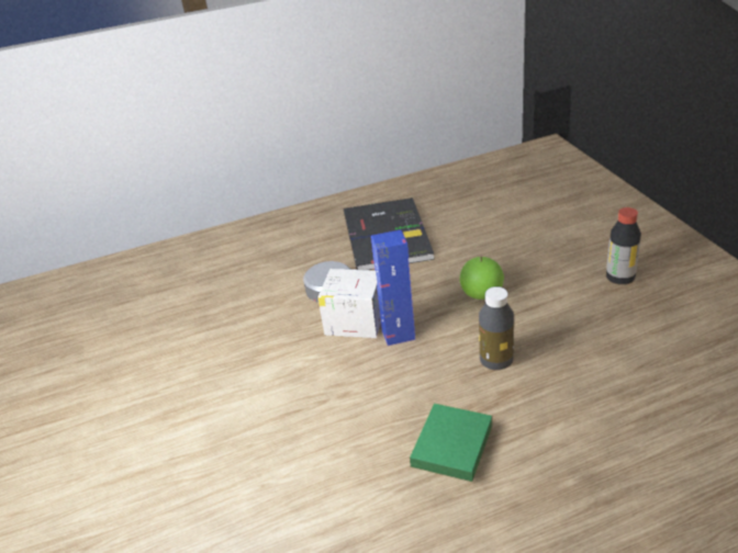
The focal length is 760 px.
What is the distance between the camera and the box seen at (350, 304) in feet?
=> Approximately 3.9 ft
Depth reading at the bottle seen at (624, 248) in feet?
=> Approximately 4.0 ft
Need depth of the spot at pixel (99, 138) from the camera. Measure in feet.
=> Approximately 5.1 ft
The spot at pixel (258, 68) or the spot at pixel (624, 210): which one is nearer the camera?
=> The spot at pixel (624, 210)
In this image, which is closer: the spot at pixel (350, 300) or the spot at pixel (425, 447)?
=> The spot at pixel (425, 447)
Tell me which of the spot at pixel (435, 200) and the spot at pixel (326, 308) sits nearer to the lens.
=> The spot at pixel (326, 308)
